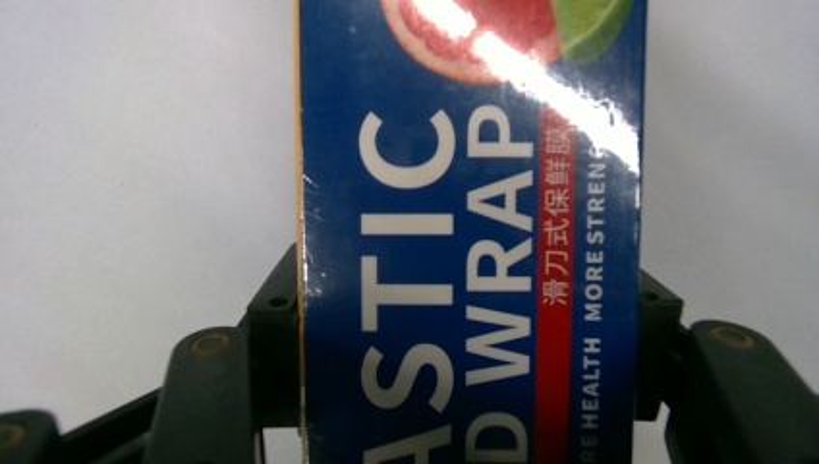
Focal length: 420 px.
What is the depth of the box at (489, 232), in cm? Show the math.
Real size ≈ 4.8 cm
Edges: (300, 232), (638, 232)
Size in the image = 638 - 300 = 338 px
Depth = focal length × real size / size in the image = 420 × 4.8 / 338 = 6.0 cm
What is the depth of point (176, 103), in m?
0.121
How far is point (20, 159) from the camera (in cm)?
12.3
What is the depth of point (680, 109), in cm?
12.1
